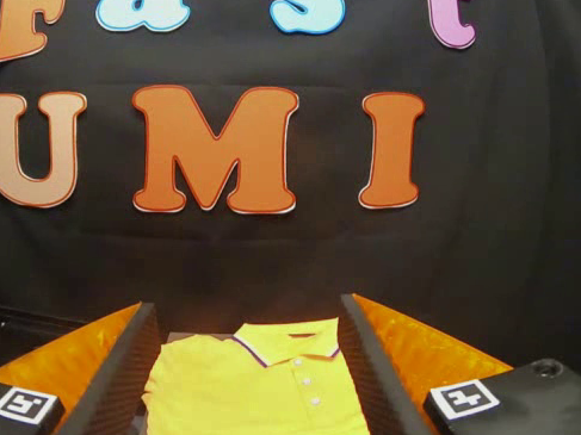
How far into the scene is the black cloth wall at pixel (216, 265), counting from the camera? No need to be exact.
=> About 93 centimetres
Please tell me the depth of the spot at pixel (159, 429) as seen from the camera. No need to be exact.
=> About 34 centimetres
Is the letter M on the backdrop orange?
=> Yes, it is orange.
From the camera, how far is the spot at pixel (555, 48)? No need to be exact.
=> About 97 centimetres
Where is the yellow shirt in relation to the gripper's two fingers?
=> Between the two fingers
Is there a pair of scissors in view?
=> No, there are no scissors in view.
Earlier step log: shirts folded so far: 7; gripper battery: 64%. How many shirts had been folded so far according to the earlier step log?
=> 7 shirts
